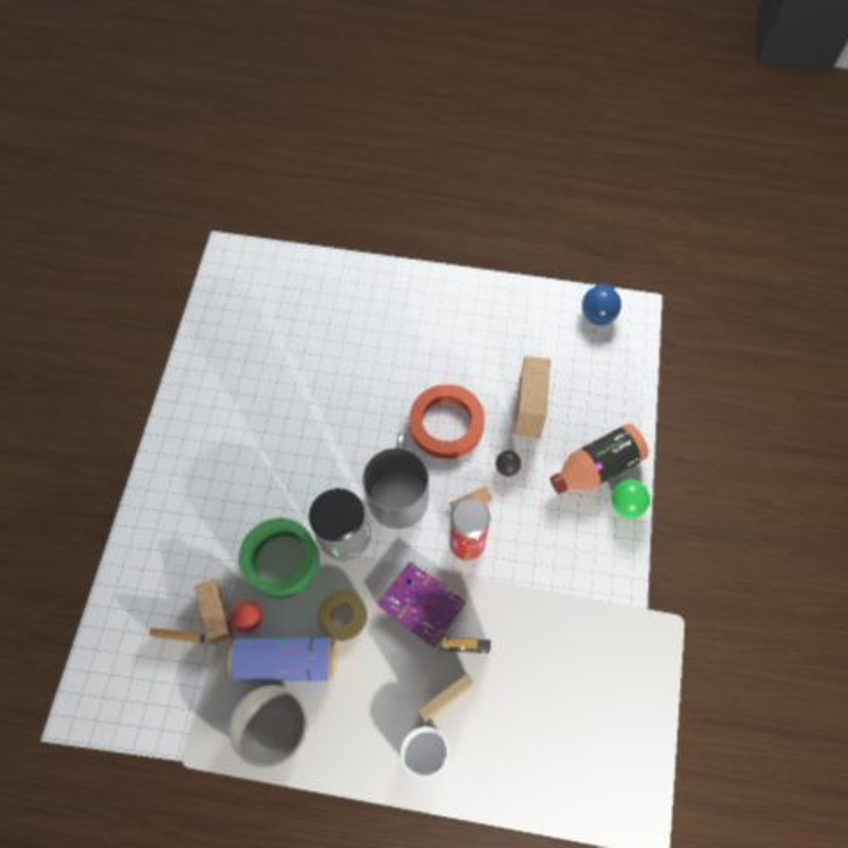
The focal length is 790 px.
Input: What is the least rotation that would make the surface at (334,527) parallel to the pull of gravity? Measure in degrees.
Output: ~89 deg
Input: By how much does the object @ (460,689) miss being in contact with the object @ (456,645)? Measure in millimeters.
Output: ~33 millimeters
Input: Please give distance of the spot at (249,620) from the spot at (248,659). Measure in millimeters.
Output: ~54 millimeters
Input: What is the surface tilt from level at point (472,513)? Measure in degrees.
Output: ~1 deg
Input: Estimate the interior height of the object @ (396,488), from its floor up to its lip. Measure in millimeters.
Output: ~90 millimeters
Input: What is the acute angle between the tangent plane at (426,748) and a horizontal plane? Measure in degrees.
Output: ~0 deg
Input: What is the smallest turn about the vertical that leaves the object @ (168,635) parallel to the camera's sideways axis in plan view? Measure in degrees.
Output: ~8 deg
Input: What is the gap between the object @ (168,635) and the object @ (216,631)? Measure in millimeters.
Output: ~8 millimeters
